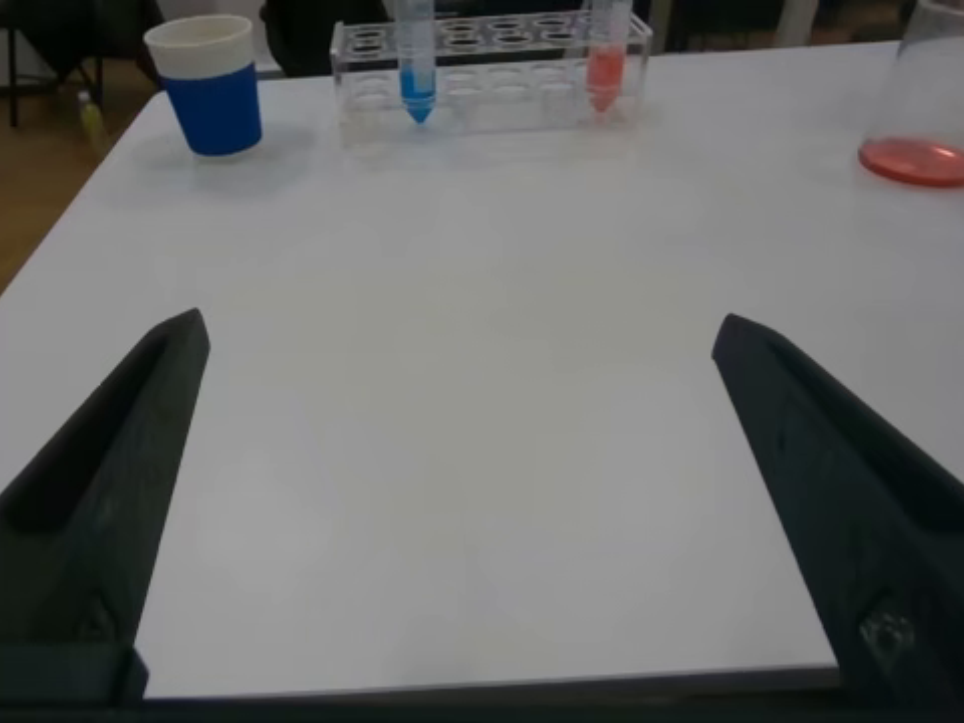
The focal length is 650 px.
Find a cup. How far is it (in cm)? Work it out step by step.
Location: (201, 47)
Endpoints: (165, 90), (255, 82)
Apparent size = sqrt((255 - 165)^2 + (90 - 82)^2) = 90 px
Physical size ≈ 6.5 cm
Depth = focal length * physical size / apparent size = 650 * 6.5 / 90 = 46.9 cm
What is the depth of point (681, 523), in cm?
25.2
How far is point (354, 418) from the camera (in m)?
0.301
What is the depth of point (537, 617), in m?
0.228
